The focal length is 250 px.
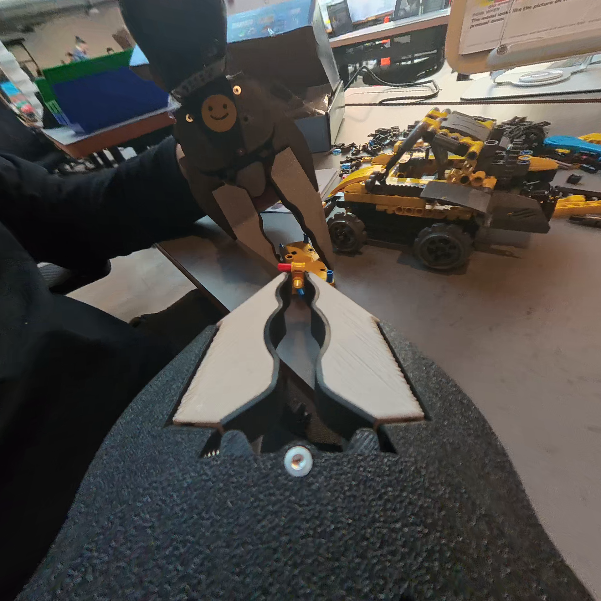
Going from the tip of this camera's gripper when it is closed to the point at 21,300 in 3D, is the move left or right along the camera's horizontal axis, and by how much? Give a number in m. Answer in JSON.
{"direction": "left", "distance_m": 0.206}

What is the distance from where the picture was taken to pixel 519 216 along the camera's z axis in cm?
18.0

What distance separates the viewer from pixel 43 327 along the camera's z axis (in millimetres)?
179

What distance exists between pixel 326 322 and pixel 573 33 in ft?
1.87

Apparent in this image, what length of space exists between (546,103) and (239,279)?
0.56 meters

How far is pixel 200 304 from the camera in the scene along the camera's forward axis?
0.39 metres

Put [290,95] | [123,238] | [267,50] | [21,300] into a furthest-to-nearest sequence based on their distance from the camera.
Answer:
1. [290,95]
2. [267,50]
3. [123,238]
4. [21,300]

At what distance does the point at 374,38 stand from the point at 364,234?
2.16 m

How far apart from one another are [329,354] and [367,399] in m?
0.02

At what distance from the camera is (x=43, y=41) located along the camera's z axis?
4.38m

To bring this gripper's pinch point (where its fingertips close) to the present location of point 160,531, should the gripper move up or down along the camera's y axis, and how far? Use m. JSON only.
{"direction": "down", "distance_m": 0.053}

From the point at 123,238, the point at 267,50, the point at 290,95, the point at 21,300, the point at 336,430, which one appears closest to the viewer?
the point at 336,430

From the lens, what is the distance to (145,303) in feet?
4.50

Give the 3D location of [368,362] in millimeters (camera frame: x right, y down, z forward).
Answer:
(21, 19, 80)

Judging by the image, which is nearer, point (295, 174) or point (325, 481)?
point (325, 481)

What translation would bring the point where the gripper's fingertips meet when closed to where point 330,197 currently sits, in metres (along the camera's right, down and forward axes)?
(0.031, -0.090, 0.103)

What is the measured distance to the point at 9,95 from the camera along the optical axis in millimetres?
3383

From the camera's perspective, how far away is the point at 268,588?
0.04 metres

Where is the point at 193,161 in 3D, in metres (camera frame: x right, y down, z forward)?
(-0.080, -0.105, 0.190)

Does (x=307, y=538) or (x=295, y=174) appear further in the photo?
(x=295, y=174)

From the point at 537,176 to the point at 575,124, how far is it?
0.28m

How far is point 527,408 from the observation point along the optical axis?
130 millimetres

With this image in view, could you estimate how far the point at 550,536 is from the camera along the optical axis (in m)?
0.10

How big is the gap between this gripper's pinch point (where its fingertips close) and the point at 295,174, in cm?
9.7

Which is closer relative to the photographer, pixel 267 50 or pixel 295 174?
pixel 295 174

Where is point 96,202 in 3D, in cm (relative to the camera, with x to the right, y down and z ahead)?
(-24.7, -11.8, 30.5)

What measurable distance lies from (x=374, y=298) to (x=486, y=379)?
88 mm
